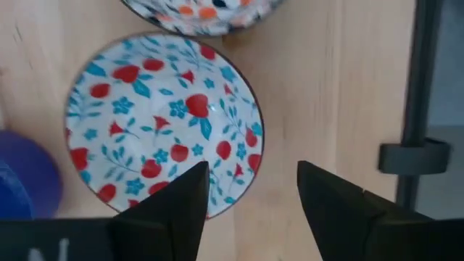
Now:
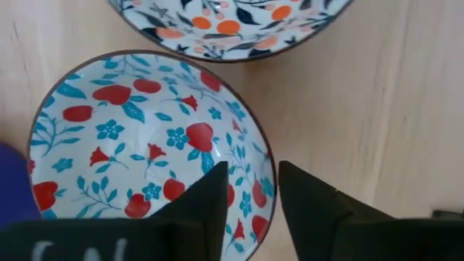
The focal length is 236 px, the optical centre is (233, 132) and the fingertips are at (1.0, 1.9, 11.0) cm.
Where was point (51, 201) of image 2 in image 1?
[85, 164]
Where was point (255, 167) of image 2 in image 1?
[246, 118]
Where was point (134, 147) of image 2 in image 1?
[143, 120]
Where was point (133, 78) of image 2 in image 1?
[142, 58]
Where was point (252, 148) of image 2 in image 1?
[242, 102]
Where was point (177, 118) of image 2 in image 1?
[177, 92]
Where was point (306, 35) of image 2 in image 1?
[267, 11]
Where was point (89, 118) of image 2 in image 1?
[107, 95]
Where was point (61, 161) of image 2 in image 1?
[89, 131]
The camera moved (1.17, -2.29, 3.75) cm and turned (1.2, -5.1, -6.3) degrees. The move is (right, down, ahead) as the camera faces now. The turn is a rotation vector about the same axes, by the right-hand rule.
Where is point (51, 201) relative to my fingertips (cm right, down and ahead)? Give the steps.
Same point in image 1: (85, 164)
Lens distortion: small
Corrected for the turn = (85, 164) rotated by (-1.2, 5.1, 6.3) degrees = (110, 153)
Shift in x = 110 - 51 = 59 px
Pixels from centre = 110 - 233 = -123 px
Depth = (focal length * move right - pixels from centre * move ahead) / shift = (236 * 1.17 - (-123) * 3.75) / 59 = (276.12 - (-461.25)) / 59 = 737.37 / 59 = 12.5 cm
Right of the camera ≈ -9.8 cm
Down from the camera ≈ 3.7 cm
From the fingertips = (right, down, depth) - fingertips = (-9.8, 3.7, 12.5) - (1.0, 1.9, 11.0) = (-10.8, 1.8, 1.5) cm
Would the fingertips close on that exact spot? no
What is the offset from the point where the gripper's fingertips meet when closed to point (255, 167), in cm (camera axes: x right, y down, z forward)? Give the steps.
Same point in image 1: (246, 118)
Lens distortion: small
Corrected for the turn = (246, 118) rotated by (-1.2, 5.1, 6.3) degrees = (268, 126)
Shift in y = 126 - 167 = -41 px
Pixels from centre = 126 - 132 = -6 px
Depth = (focal length * move down - pixels from centre * move ahead) / shift = (236 * (-2.29) - (-6) * 3.75) / (-41) = (-540.44 - (-22.5)) / (-41) = -517.94 / (-41) = 12.6 cm
Right of the camera = (x - centre x) * depth / focal length = (255 - 233) * 12.6 / 236 = 1.2 cm
Down from the camera = (y - centre y) * depth / focal length = (167 - 132) * 12.6 / 236 = 1.9 cm
From the fingertips = (right, down, depth) - fingertips = (1.2, 1.9, 12.6) - (1.0, 1.9, 11.0) = (0.2, 0.0, 1.6) cm
Would the fingertips close on that exact spot? no
